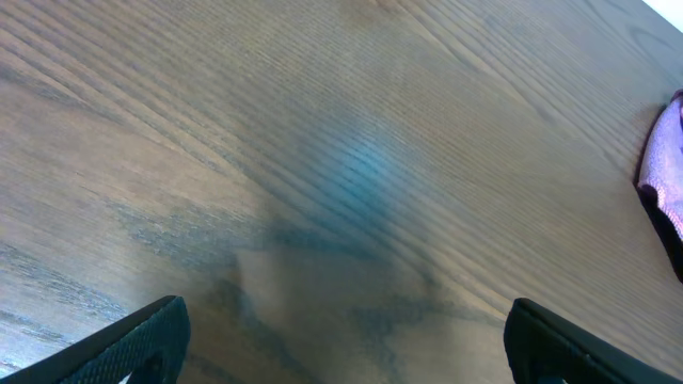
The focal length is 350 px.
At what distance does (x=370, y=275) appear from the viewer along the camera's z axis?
184 mm

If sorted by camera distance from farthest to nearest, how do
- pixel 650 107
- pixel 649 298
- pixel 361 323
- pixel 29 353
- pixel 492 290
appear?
pixel 650 107, pixel 649 298, pixel 492 290, pixel 361 323, pixel 29 353

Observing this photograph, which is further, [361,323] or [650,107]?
[650,107]

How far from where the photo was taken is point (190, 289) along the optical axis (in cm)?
15.0

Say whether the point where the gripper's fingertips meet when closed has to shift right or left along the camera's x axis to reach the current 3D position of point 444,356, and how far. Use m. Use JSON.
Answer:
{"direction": "right", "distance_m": 0.055}

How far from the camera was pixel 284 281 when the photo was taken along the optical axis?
166 mm

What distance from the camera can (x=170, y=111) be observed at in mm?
172

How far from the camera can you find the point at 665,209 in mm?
302

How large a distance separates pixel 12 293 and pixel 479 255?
22.6cm

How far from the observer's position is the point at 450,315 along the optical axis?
19.4 cm

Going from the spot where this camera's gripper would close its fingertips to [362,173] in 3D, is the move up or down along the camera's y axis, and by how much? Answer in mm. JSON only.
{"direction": "up", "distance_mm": 45}

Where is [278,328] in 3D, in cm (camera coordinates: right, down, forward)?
(-3.0, 6.2, 15.8)

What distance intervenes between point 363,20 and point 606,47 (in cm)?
31.6

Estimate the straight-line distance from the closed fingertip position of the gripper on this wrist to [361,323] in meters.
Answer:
0.085

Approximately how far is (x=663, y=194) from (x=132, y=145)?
0.413 m

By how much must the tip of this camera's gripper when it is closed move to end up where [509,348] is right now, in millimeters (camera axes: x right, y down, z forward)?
(46, 8, -2)

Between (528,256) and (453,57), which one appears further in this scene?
(453,57)

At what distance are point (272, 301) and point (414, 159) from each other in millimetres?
122

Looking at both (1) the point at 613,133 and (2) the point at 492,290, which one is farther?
(1) the point at 613,133

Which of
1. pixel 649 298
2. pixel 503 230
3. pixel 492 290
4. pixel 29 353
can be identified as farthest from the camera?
pixel 649 298

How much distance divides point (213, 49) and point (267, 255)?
119 mm

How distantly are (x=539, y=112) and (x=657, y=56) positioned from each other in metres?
0.286

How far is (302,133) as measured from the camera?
0.197 meters

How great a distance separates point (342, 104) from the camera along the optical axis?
214mm

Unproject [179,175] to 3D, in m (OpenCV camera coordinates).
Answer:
(-0.078, -0.008, 0.164)

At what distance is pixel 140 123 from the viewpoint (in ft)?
0.541

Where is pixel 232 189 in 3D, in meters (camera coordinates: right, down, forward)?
(-0.055, -0.002, 0.171)
